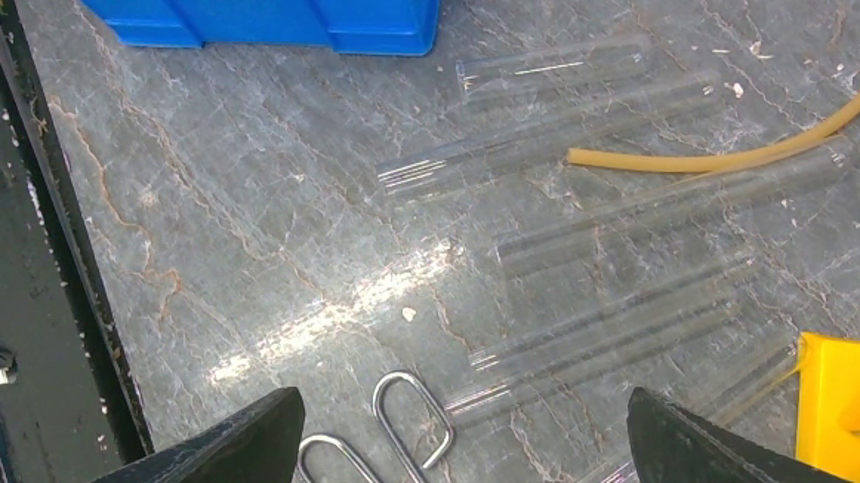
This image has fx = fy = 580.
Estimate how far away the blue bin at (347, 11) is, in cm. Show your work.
Physical span ≈ 18.5 cm
Opposite edges: (95, 12), (437, 12)
Span in the image = 437 - 95 = 342 px
Distance = focal length * physical span / span in the image = 580 * 18.5 / 342 = 31.4 cm
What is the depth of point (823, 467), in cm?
24.7
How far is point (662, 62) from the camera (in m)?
0.301
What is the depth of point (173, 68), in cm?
33.4
